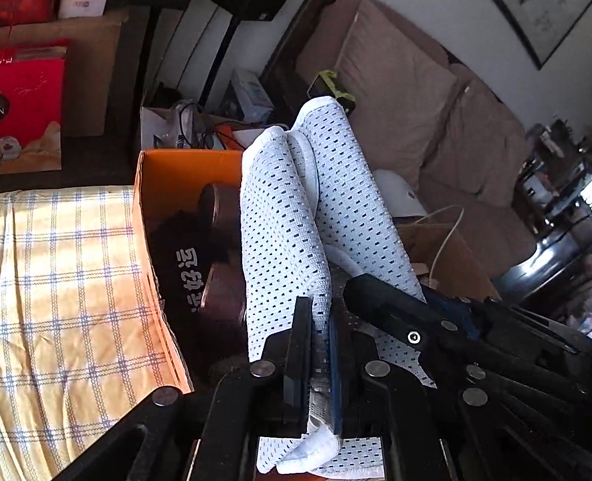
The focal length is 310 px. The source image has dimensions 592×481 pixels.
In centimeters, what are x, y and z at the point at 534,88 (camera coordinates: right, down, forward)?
(167.0, -106.8, 155.8)

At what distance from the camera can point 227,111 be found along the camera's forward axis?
38.11 inches

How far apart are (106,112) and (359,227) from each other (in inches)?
26.19

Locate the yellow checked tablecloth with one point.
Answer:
(31, 306)

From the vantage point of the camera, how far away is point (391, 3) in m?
0.874

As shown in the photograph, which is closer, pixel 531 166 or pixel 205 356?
pixel 205 356

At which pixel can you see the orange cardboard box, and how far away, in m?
[189,163], 0.295 m

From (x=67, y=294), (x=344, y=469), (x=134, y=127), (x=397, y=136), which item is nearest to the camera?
(x=344, y=469)

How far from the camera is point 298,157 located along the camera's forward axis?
148 millimetres

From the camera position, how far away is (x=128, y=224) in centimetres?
31.1

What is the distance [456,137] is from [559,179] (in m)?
1.881

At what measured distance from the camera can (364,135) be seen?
88.8 centimetres

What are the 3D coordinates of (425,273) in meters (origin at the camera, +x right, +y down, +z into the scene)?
(0.226, 0.060, 0.520)

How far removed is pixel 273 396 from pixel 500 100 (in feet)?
7.080

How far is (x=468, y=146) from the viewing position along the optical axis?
4.217 ft

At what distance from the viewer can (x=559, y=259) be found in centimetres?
261.9

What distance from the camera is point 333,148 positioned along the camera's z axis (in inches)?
5.70

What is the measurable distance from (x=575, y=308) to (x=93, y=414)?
7.983ft

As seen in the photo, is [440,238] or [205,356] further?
[440,238]
